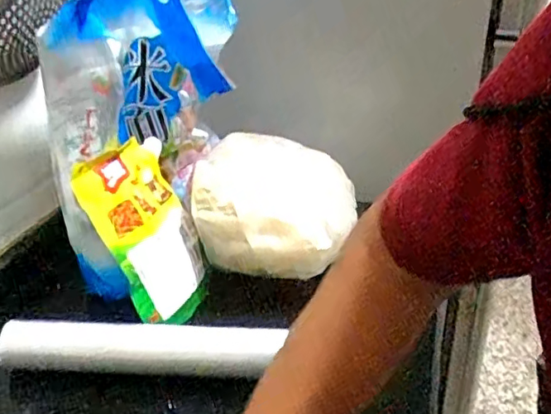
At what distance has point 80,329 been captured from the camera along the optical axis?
21.26 inches

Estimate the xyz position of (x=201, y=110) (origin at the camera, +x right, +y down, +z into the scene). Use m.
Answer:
(-0.096, -0.125, 0.727)

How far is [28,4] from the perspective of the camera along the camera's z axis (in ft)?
1.73

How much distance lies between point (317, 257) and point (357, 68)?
0.50 metres

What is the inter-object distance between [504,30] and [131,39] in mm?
487

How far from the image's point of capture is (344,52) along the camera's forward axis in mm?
952

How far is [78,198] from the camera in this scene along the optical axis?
52.1cm

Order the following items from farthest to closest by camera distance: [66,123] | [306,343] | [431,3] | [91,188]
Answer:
1. [431,3]
2. [66,123]
3. [91,188]
4. [306,343]

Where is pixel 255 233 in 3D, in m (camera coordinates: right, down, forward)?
(-0.022, 0.029, 0.597)

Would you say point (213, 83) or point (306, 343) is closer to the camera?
point (306, 343)

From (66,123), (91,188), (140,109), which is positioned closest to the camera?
(91,188)

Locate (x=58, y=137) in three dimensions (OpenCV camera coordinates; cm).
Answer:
(-23.4, -7.5, 60.6)

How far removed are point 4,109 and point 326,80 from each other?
0.53 metres

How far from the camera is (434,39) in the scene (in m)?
1.06

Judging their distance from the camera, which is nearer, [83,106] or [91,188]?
[91,188]

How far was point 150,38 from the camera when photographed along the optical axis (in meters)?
0.64

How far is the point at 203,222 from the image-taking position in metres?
0.60

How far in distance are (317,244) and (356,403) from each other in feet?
0.77

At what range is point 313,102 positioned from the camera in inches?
37.69

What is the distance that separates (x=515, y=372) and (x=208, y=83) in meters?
1.29

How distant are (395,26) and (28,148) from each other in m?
0.65

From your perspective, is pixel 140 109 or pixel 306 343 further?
pixel 140 109

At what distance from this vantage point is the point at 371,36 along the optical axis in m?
0.98
